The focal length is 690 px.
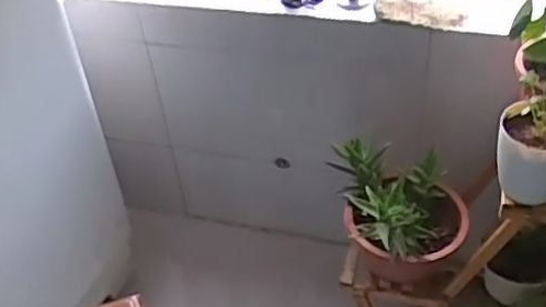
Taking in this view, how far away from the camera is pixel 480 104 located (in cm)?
137.3

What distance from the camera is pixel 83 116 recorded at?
131.9 cm

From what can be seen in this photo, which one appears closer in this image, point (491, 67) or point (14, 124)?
point (14, 124)

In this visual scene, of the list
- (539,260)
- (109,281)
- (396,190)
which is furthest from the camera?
(109,281)

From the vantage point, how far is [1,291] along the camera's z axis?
1.423 m

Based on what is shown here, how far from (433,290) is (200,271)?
696 millimetres

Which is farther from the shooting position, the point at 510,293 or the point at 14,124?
the point at 510,293

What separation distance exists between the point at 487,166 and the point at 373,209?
1.151 feet

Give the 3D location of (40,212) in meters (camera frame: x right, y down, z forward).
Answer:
(-0.479, 0.121, 1.412)

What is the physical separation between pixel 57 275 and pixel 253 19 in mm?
708

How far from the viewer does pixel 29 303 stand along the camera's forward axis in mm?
1501

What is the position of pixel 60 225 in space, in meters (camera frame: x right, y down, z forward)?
(-0.454, 0.154, 1.469)

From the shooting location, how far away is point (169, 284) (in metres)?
1.788

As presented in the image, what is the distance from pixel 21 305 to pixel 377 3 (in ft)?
3.317

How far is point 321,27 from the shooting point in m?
1.449

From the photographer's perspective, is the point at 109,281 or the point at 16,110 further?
the point at 109,281

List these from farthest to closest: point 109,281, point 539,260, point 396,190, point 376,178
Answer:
point 109,281
point 539,260
point 376,178
point 396,190

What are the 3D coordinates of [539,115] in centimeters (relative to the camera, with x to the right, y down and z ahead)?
(41.1, -5.8, 105.5)

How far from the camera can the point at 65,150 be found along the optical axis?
53.53 inches

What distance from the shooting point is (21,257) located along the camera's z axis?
56.27 inches

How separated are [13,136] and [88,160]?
0.618ft

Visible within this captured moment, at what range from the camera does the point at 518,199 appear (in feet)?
3.639

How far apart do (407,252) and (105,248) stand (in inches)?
28.85
